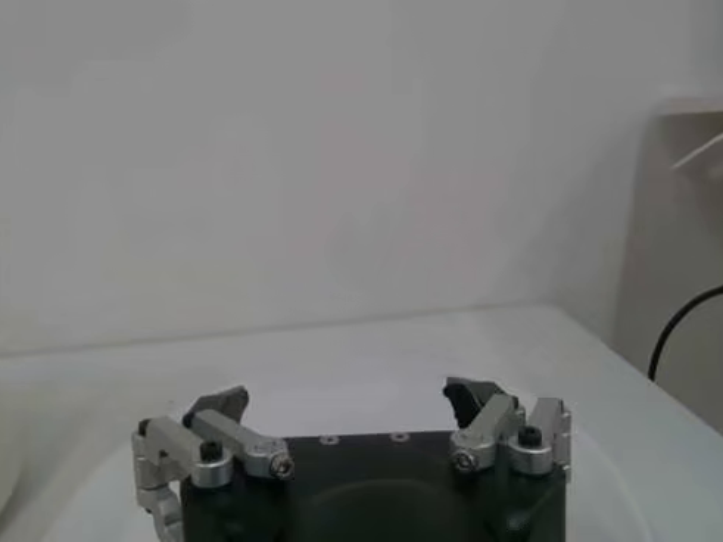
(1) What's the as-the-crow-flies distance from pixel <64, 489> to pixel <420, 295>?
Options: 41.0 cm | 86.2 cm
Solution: 41.0 cm
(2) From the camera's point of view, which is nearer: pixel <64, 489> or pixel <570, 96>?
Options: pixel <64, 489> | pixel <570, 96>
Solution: pixel <64, 489>
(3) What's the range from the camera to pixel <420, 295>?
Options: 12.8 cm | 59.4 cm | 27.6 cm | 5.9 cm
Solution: 59.4 cm
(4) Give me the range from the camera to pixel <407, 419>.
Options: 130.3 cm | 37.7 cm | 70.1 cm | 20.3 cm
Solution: 37.7 cm
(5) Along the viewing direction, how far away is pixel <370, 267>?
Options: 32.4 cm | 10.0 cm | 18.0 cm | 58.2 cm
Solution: 58.2 cm
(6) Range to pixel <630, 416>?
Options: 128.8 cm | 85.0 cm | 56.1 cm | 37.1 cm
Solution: 37.1 cm
